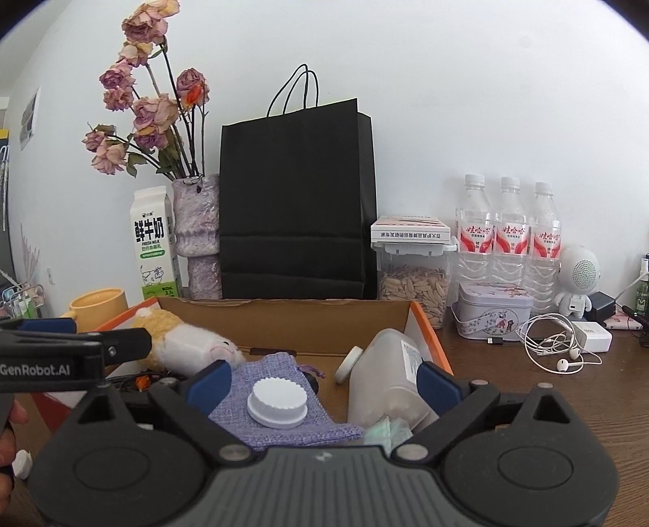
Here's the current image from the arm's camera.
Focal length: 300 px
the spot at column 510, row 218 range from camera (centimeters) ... 39
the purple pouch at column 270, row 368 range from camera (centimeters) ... 24
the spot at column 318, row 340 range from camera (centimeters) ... 35
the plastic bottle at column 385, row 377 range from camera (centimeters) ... 20
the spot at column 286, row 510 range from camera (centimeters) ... 4
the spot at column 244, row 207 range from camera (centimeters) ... 47
